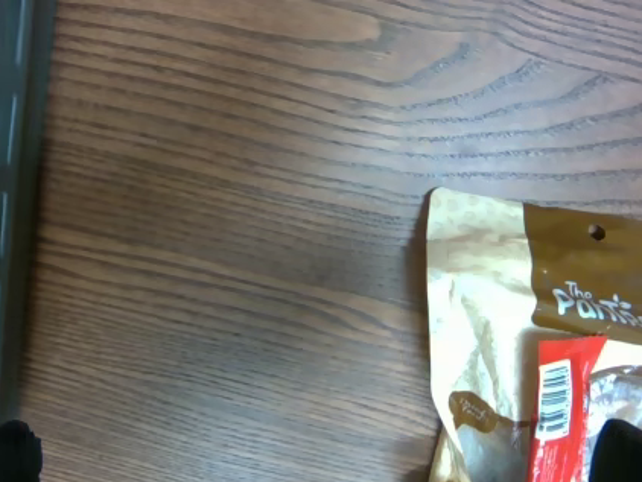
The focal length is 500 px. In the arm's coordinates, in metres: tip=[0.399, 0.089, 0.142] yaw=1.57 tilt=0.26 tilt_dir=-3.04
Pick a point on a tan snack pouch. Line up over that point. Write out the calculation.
Tan snack pouch: at (543, 272)
Spot straight below the gripper: (310, 283)
Gap right in the image ≈ 0.102 m
Gap up in the image ≈ 0.012 m
Image right, in the arm's axes = (cos(yaw), sin(yaw)) = (cos(1.57), sin(1.57)) = (0.001, 1.000)
Image up, in the arm's axes = (-sin(yaw), cos(yaw)) = (-1.000, 0.001)
Move = gap right × image right + gap up × image up = 0.102 × (0.001, 1.000) + 0.012 × (-1.000, 0.001) = (-0.012, 0.102) m
Target = tip + move = (0.399, 0.089) + (-0.012, 0.102) = (0.387, 0.191) m
Distance to move = √((-0.012)² + 0.102²) = 0.103 m
Lined up to begin with (within 0.02 m)? 0.103 ≥ 0.02, so no
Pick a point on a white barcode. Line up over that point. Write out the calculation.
White barcode: at (554, 373)
Spot straight below the gripper: (310, 283)
Gap right in the image ≈ 0.101 m
Gap up in the image ≈ -0.027 m
Image right, in the arm's axes = (cos(yaw), sin(yaw)) = (cos(1.57), sin(1.57)) = (0.001, 1.000)
Image up, in the arm's axes = (-sin(yaw), cos(yaw)) = (-1.000, 0.001)
Move = gap right × image right + gap up × image up = 0.101 × (0.001, 1.000) + (-0.027) × (-1.000, 0.001) = (0.027, 0.101) m
Target = tip + move = (0.399, 0.089) + (0.027, 0.101) = (0.426, 0.190) m
Distance to move = √(0.027² + 0.101²) = 0.105 m
Lined up to begin with (within 0.02 m)? 0.105 ≥ 0.02, so no
